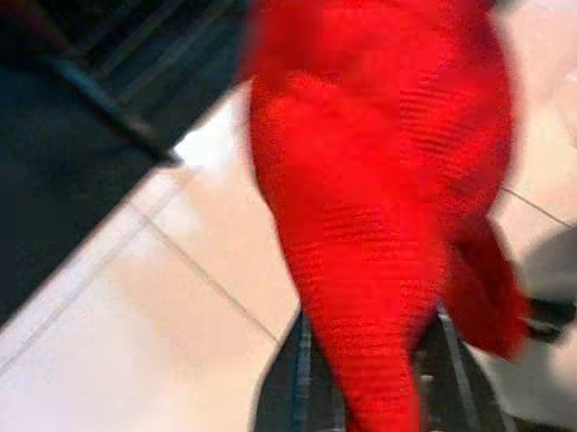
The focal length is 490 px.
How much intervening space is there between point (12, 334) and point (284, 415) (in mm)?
1244

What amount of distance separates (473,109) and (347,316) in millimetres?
51

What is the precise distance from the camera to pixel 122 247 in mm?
1146

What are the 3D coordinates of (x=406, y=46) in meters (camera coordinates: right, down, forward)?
(0.024, -0.034, 0.097)

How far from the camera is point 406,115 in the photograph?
0.284 feet

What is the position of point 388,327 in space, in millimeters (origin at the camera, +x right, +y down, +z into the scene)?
(14, 16, 67)

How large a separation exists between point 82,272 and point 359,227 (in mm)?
1179

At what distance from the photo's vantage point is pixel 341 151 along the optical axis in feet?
0.28

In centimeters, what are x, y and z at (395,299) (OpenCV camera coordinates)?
(1.5, 1.2, 6.9)

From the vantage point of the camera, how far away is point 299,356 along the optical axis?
0.07 metres

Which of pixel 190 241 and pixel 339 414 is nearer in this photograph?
pixel 339 414

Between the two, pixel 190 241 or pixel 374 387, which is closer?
pixel 374 387

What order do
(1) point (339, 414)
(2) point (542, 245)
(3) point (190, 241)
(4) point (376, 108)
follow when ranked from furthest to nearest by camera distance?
(3) point (190, 241) > (2) point (542, 245) > (4) point (376, 108) > (1) point (339, 414)

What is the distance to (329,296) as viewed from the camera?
0.233 ft

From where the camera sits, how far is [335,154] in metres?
0.08

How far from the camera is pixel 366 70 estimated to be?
0.317ft

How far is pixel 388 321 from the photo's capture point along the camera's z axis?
6.7cm

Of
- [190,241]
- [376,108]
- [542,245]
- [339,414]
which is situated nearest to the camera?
[339,414]

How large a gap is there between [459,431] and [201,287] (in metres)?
1.03

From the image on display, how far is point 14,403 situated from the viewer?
106.1 cm

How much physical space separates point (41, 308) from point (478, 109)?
1214 millimetres

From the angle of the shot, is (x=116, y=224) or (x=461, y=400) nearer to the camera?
(x=461, y=400)
